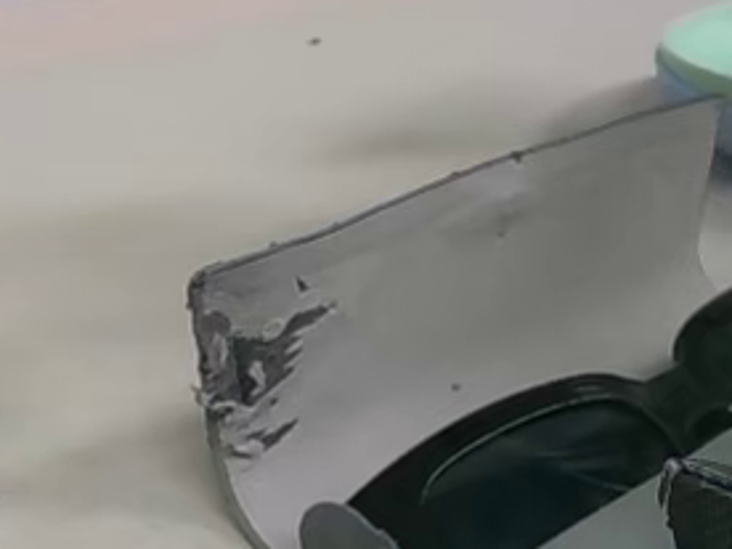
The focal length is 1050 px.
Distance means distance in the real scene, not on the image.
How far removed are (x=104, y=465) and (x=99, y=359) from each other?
0.160 ft

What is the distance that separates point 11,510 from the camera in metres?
0.213

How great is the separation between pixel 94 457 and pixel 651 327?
0.138 meters

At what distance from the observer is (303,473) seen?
0.718 ft

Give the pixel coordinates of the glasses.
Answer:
(616, 430)

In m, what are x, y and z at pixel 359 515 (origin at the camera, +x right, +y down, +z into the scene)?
(-0.001, 0.039, 0.168)

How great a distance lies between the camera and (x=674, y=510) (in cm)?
10.3

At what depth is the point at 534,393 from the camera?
7.80 inches

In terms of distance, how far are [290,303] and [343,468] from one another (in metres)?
0.037

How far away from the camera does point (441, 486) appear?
6.86 inches

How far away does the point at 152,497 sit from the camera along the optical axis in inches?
8.48

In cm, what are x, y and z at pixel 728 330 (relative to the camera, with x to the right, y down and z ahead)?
(7.2, 1.2, 22.3)

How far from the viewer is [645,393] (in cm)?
20.7

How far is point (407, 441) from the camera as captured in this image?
0.227 meters
